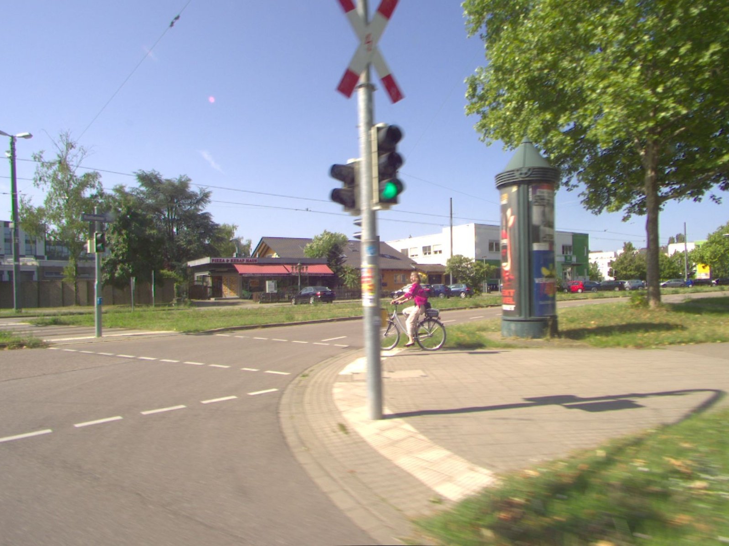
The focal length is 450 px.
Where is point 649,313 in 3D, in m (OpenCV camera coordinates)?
(10.31, 1.41, 15.66)

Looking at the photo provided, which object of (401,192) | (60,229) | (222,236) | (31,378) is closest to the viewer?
(401,192)

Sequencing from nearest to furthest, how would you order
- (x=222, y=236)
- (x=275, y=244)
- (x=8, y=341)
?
(x=8, y=341)
(x=275, y=244)
(x=222, y=236)

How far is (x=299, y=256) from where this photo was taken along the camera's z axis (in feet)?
175

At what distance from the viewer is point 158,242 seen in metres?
37.9

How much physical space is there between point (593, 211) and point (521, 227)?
13061 mm

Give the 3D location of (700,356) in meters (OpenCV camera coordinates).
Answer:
(7.18, 1.71, 9.16)

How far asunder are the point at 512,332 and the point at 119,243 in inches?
1336

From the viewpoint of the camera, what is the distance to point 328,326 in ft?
52.4

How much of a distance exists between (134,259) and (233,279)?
9.39 meters

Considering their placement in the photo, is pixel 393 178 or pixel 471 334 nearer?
pixel 393 178

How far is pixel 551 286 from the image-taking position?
11.7m

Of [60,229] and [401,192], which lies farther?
[60,229]

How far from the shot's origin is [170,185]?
65089 millimetres

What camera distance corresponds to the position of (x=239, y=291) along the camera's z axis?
44.6 meters

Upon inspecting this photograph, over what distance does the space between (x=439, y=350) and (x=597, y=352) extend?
3.74 m

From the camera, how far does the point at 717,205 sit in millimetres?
19280

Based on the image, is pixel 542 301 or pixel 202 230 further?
pixel 202 230

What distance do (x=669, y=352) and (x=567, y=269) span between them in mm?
70068

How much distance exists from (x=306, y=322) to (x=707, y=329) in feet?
41.6

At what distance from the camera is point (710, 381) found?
661cm

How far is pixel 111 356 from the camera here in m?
9.89

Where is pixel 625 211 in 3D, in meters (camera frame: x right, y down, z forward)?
(14.47, -3.29, 24.15)
